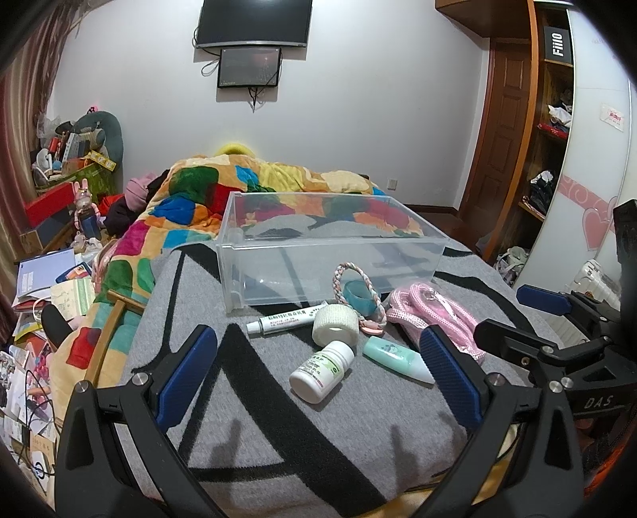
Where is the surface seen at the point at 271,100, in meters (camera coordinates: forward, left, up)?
(1.388, 0.322, 1.065)

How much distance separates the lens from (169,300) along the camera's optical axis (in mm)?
227

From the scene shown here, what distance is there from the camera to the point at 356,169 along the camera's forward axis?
6.122ft

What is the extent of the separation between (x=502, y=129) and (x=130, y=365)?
2548 mm

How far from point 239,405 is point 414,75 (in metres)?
2.21

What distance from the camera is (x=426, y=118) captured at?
170.7 cm

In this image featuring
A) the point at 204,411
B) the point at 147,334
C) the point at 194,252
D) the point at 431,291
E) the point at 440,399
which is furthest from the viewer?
the point at 194,252

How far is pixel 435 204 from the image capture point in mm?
2287

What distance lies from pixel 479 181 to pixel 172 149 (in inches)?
103.11

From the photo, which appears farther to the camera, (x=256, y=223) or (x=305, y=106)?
(x=305, y=106)

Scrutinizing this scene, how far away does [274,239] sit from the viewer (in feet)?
1.21

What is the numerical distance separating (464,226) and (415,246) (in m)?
2.33

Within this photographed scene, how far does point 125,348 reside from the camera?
260 mm

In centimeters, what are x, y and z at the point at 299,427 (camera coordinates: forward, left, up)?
(13.9, 1.3, -11.7)

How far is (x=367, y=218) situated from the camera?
0.40 m

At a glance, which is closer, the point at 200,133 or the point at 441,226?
the point at 200,133

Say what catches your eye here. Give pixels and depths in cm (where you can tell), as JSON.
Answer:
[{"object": "gauze roll", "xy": [335, 324], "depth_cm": 18.7}, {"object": "bagged pink rope", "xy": [433, 314]}, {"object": "white pill bottle", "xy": [322, 371], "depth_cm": 15.5}, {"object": "mint tube", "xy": [395, 358], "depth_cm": 18.6}, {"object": "teal tape roll", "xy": [360, 296], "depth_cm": 24.6}, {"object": "colourful quilt", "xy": [254, 186]}]

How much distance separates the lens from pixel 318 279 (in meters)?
0.24
